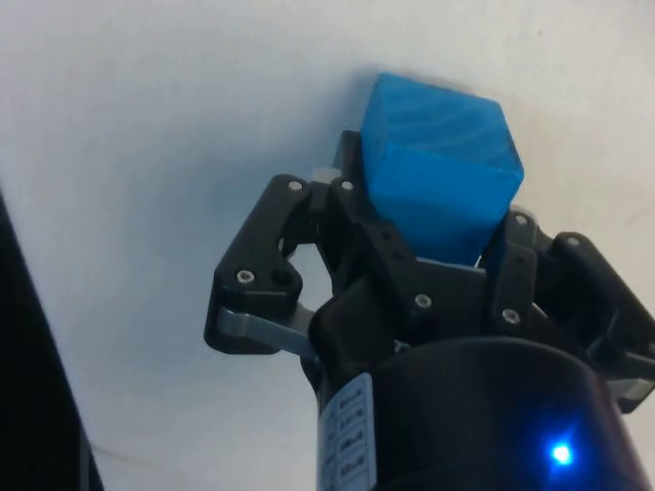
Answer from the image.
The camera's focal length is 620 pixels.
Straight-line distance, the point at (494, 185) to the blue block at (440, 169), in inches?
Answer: 0.7
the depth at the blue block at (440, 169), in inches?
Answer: 7.6
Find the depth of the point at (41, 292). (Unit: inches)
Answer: 13.8
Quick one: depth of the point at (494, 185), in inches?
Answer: 7.6
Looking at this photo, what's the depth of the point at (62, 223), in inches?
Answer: 12.4
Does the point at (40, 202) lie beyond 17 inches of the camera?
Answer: No.
